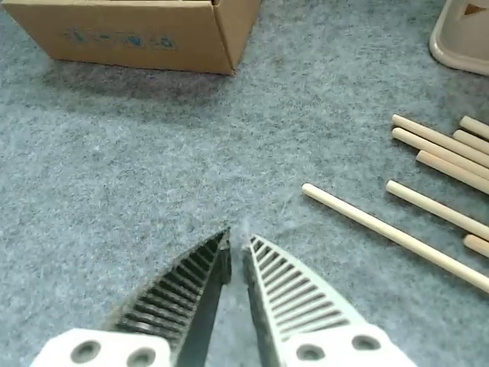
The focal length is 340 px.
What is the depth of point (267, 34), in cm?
22.7
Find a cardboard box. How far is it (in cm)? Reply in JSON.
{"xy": [153, 18], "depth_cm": 18.9}
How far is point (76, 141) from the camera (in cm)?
21.6
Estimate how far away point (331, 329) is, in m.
0.085
